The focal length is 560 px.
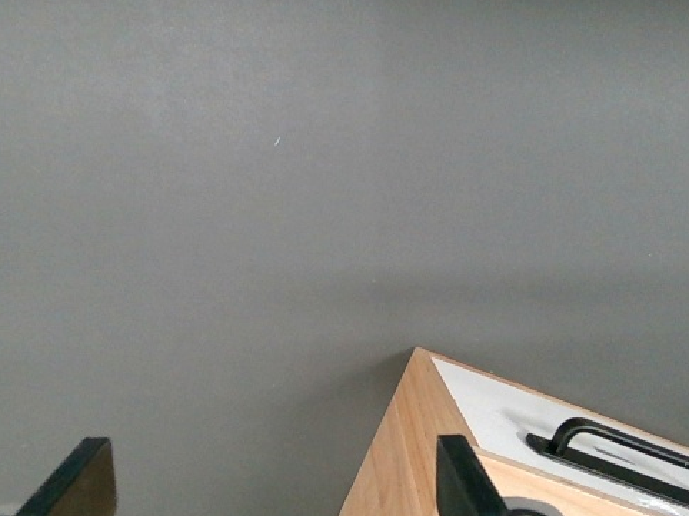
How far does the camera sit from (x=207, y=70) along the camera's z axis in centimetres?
52.3

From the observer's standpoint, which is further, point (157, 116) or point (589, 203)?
point (589, 203)

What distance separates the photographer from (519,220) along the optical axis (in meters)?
0.568

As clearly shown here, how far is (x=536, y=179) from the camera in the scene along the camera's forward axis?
0.561m

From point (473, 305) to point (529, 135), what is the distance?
0.178 m

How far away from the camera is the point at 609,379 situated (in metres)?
0.606

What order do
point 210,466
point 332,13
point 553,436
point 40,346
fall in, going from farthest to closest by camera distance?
point 210,466, point 40,346, point 332,13, point 553,436

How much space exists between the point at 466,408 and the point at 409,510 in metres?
0.094

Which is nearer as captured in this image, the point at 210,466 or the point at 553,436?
the point at 553,436

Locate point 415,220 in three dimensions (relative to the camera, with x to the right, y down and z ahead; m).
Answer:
(0.070, -0.037, 0.562)

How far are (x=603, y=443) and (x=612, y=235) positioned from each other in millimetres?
211

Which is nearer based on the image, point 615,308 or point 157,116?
point 157,116

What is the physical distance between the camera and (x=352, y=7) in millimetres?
520

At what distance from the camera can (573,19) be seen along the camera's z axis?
533mm

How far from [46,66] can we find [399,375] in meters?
0.469

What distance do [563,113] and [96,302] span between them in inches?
19.92

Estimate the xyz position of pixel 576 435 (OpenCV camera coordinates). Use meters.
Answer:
(0.195, 0.149, 0.475)

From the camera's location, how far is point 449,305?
0.582 m

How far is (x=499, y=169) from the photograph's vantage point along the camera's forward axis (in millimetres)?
557

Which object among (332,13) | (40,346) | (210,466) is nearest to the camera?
(332,13)

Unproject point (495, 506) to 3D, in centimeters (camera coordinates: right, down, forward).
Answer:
(3.2, 5.2, 11.8)

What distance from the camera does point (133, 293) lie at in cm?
56.1

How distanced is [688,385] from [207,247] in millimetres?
531
